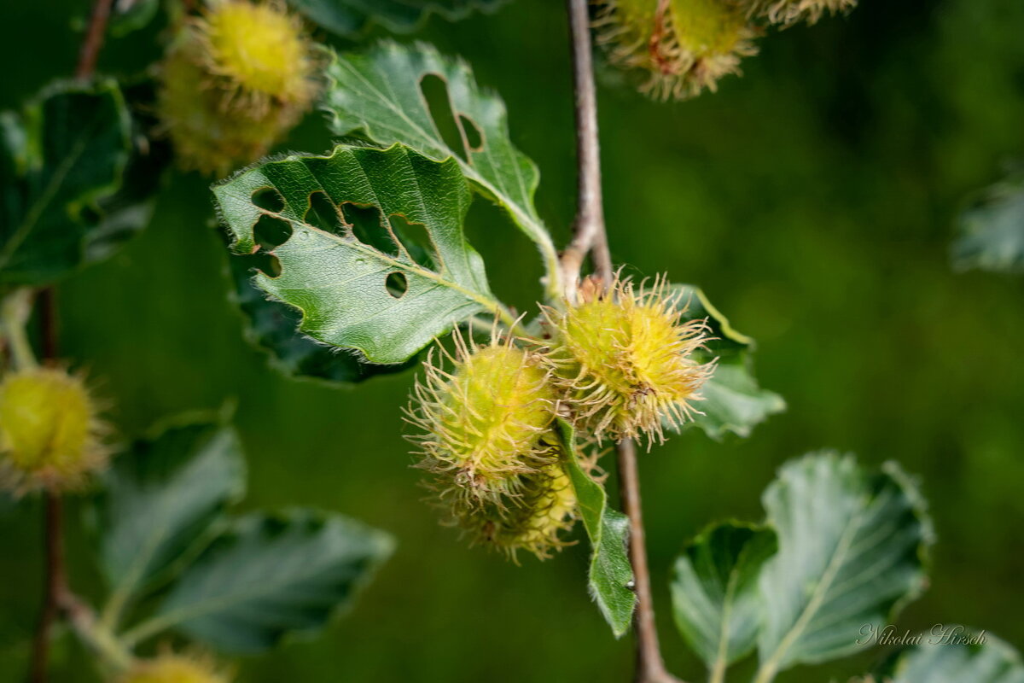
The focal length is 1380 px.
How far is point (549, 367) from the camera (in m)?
0.206
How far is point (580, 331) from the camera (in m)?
0.204
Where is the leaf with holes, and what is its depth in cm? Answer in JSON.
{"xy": [373, 267], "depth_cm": 20.1}
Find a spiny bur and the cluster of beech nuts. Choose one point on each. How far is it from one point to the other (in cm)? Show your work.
Spiny bur: pixel (483, 417), depth: about 19.8 cm
Cluster of beech nuts: pixel (539, 388), depth: about 20.3 cm
Gap in the image plane: about 0.9 cm
Depth gap = 20.3 - 19.8 = 0.5 cm
Distance = sqrt(gap in the image plane^2 + depth gap^2) = sqrt(0.9^2 + 0.5^2) = 1.0 cm
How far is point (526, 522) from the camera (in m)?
0.210
